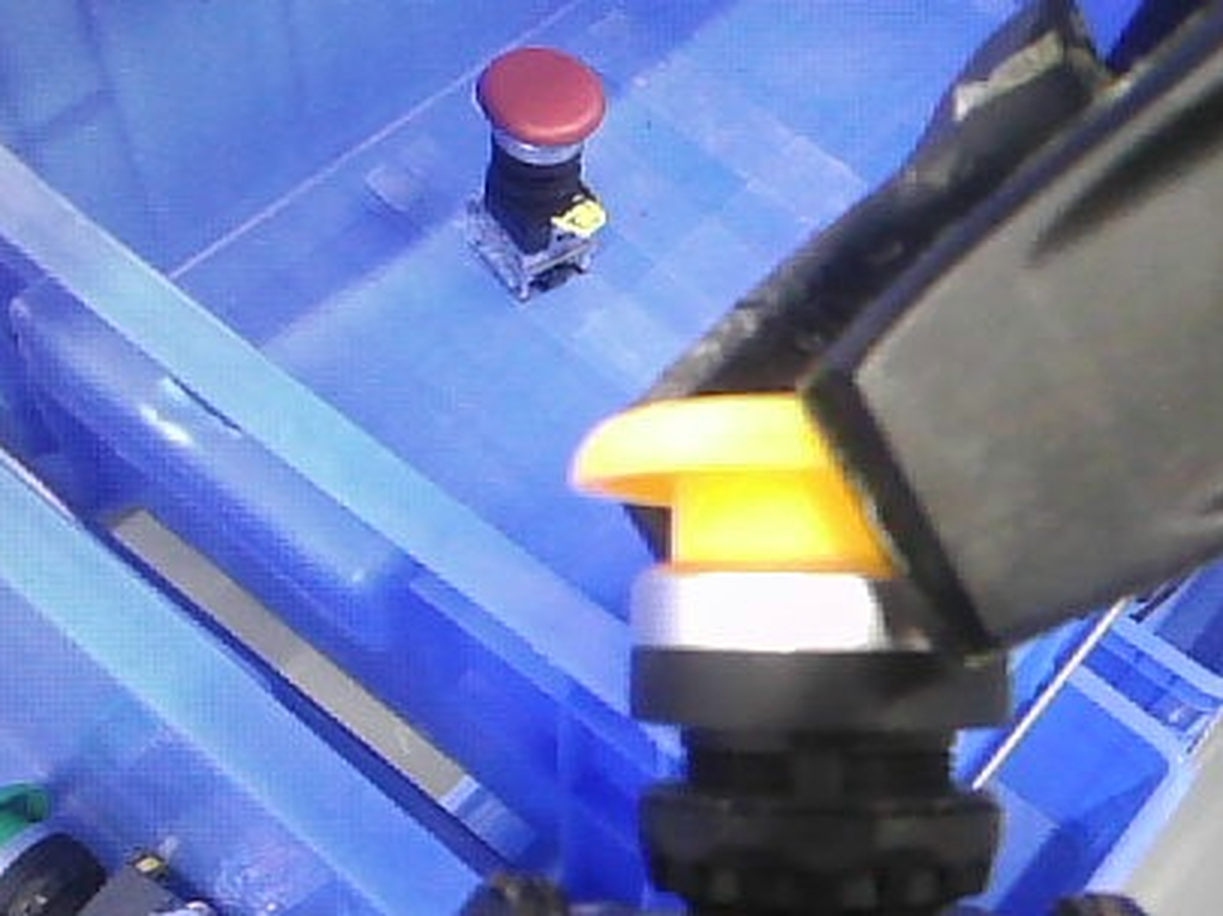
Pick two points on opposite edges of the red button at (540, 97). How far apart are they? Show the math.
Physical span ~ 3.9 cm
Opposite edges: (477, 97), (603, 97)
Span in pixels = 603 - 477 = 126 px
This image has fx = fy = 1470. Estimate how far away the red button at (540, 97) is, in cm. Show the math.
Depth = focal length * physical span / span in pixels = 1470 * 3.9 / 126 = 45.5 cm
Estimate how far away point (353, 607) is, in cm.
32.3
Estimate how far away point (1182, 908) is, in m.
1.286
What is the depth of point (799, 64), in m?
0.585
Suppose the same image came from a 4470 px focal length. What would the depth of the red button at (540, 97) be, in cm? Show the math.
Depth = focal length * physical span / span in pixels = 4470 * 3.9 / 126 = 138.4 cm
